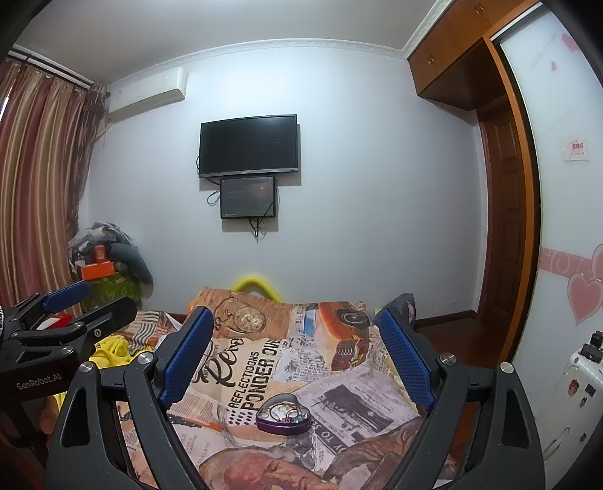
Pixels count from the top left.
For the spot at pixel [173, 364] and the spot at pixel [453, 342], whose distance to the camera is larger? Answer in JSON. -> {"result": "spot at pixel [453, 342]"}
For the spot at pixel [446, 198] and the spot at pixel [409, 424], whose distance to the camera is larger? Answer in JSON. -> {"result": "spot at pixel [446, 198]"}
Depth reading at the spot at pixel [288, 238]? I need it in m. Answer in JSON. -> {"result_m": 1.68}
What distance is the spot at pixel [117, 233] from the camera at? I need it in m. Answer in JSON. -> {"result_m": 1.50}
What's the z-distance of the spot at pixel [315, 86] from the camera? I need it in m. Answer in JSON. -> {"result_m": 1.52}
If you measured straight from the spot at pixel [446, 198] to the spot at pixel [173, 364] with a ruler, what would you get? I need it in m. Answer in JSON. -> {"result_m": 2.10}
